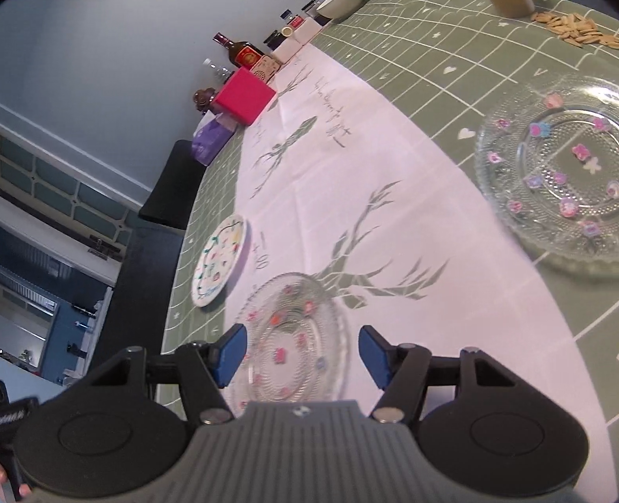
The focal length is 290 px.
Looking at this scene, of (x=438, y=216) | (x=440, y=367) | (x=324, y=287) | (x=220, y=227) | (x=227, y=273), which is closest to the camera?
(x=440, y=367)

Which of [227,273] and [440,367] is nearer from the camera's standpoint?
[440,367]

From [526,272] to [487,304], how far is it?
0.091ft

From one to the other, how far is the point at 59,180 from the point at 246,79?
4.608 ft

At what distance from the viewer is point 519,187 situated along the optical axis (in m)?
0.143

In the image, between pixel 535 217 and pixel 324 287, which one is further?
pixel 324 287

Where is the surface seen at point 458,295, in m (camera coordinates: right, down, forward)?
(0.085, 0.024, 0.151)

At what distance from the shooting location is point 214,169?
765 mm

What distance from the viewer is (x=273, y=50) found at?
0.811m

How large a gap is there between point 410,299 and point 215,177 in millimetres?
645

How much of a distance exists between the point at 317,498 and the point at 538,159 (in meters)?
0.202

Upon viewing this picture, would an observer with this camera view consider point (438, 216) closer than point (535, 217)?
No

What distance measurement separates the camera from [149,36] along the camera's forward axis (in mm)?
733

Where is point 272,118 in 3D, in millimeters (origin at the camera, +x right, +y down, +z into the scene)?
(-79, -285, 586)

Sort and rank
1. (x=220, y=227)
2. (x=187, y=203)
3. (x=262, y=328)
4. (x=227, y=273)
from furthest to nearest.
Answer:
(x=187, y=203)
(x=220, y=227)
(x=227, y=273)
(x=262, y=328)

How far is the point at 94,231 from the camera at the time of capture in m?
1.582

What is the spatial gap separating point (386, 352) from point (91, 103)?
4.483ft

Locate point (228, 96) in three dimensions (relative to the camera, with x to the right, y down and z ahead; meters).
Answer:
(-0.198, -0.388, 0.646)

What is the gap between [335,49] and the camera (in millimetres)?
525

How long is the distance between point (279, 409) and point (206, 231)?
54.0 centimetres

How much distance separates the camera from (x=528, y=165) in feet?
0.469

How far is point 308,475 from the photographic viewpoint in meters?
0.039

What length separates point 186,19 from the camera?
0.719m
